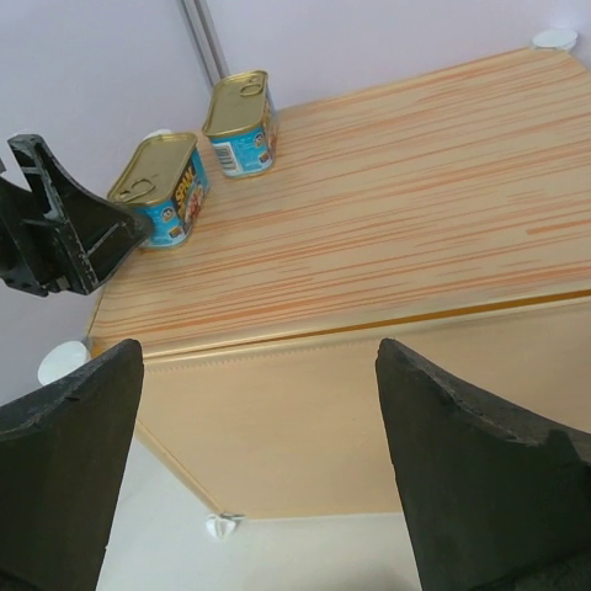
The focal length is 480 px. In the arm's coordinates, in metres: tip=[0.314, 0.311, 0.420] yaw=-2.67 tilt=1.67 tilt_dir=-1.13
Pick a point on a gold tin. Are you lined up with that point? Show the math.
Gold tin: at (164, 184)
Spot straight below the gripper: (325, 487)
Gap right in the picture: about -0.096 m
Gap up in the picture: about 0.231 m
Picture right, in the arm's axes = (cos(yaw), sin(yaw)) = (cos(-2.67), sin(-2.67)) = (-0.891, -0.454)
Picture up, in the arm's axes = (-sin(yaw), cos(yaw)) = (0.454, -0.891)
Move = gap right * picture right + gap up * picture up = -0.096 * (-0.891, -0.454) + 0.231 * (0.454, -0.891) = (0.190, -0.162) m
Goal = tip + move = (0.314, 0.311) + (0.190, -0.162) = (0.504, 0.149) m
Distance to move = sqrt(0.190^2 + (-0.162)^2) = 0.250 m
Lined up (within 0.02 m)? 0.250 >= 0.02, so no
